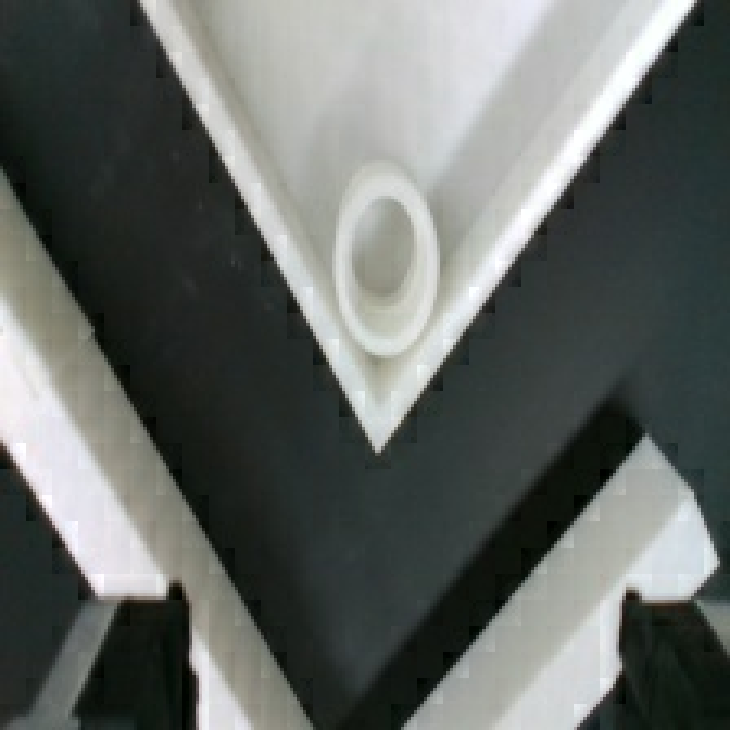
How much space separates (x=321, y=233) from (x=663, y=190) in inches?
4.84

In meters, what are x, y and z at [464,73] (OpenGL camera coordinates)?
(0.031, 0.053, -0.171)

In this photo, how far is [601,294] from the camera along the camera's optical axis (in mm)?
191

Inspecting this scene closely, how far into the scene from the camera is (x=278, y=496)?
0.657 ft

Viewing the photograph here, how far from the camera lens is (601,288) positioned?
0.625 feet

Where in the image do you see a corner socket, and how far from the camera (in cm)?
(386,262), 18.1 cm

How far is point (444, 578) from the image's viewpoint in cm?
20.9

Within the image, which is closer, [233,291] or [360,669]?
[233,291]

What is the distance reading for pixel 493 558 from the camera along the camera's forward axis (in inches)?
8.19

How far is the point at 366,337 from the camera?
0.520ft

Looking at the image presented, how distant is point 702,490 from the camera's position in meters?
0.21

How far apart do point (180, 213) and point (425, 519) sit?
0.11 metres

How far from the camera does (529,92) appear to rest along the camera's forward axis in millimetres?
173

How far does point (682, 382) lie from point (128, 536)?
0.671ft

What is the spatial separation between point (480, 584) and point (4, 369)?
0.17 m

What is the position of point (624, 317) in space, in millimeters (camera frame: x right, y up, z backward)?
(95, 9, -193)

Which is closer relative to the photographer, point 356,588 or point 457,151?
point 457,151
